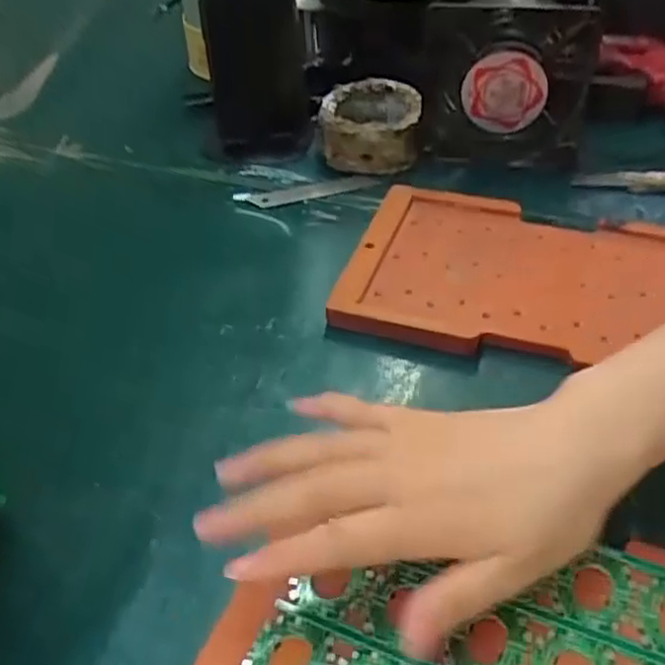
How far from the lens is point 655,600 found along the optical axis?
291 millimetres

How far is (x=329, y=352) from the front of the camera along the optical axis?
427mm

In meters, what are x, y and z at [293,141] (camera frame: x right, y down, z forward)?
(-0.031, -0.155, 0.591)

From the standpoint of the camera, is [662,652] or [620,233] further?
[620,233]

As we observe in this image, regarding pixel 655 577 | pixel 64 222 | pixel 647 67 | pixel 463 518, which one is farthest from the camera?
pixel 647 67

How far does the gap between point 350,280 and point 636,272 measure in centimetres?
18.0

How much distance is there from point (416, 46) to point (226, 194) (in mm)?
232

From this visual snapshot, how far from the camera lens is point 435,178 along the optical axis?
56.4cm

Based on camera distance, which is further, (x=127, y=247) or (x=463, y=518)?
(x=127, y=247)

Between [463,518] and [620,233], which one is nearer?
[463,518]

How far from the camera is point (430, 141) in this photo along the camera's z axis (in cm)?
55.6

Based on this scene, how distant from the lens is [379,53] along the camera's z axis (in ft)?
2.156

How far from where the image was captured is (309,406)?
32.4 centimetres

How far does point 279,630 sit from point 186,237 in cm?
30.6

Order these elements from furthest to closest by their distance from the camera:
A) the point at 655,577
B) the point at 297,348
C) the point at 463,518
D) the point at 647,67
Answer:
the point at 647,67 > the point at 297,348 > the point at 655,577 > the point at 463,518

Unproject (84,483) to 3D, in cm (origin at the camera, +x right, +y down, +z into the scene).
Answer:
(-12.6, 7.7, 36.4)

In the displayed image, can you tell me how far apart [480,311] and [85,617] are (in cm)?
26.8

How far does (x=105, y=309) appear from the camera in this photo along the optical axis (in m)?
0.457

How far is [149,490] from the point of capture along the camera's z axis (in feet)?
1.189

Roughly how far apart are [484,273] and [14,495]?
0.296 meters

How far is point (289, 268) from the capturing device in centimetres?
49.2

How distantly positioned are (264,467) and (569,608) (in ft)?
0.453

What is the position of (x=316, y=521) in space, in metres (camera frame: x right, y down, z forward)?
(-0.006, 0.072, 0.273)
